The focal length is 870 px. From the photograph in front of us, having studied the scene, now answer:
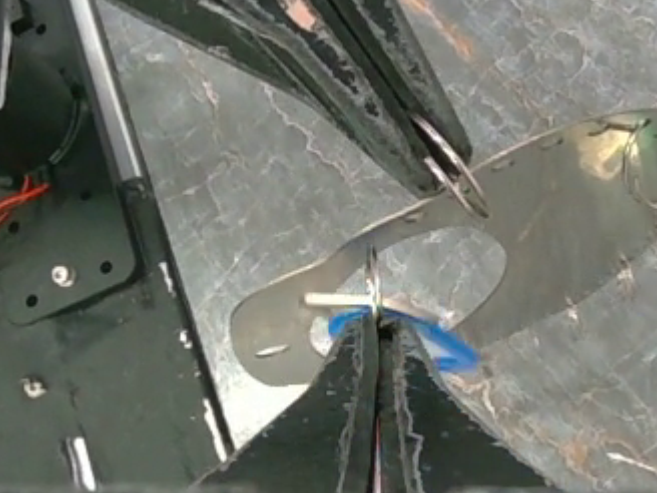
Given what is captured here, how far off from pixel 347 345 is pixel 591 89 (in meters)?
0.292

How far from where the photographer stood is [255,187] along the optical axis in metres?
0.415

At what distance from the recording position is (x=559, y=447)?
13.65 inches

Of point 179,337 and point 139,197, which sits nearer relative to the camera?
point 179,337

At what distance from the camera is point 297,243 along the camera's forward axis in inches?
15.80

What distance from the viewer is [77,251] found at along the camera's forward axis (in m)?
0.421

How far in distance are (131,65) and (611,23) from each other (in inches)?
9.44

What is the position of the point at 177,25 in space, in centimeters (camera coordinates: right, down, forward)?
(-2.9, -4.3, 16.9)

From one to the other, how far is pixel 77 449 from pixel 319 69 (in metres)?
0.310

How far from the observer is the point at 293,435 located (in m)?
0.095

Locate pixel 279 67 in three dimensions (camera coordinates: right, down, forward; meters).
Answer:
(-0.009, -0.033, 0.161)

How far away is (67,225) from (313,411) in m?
0.349

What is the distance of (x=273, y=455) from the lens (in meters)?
0.088

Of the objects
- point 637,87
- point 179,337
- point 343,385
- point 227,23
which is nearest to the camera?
point 343,385

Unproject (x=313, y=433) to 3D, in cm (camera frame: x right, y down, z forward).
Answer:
(-0.1, 2.0, 9.4)

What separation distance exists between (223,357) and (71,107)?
0.147 meters

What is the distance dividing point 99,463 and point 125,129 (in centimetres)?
16.3

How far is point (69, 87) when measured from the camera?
43.9 centimetres

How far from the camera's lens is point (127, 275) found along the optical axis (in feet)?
1.347

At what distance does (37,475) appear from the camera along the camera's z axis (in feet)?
1.314

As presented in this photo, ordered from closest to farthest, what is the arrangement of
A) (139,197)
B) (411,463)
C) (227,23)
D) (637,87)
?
(411,463) → (227,23) → (637,87) → (139,197)

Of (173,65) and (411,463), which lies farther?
(173,65)

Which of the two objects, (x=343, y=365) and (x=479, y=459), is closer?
(x=479, y=459)
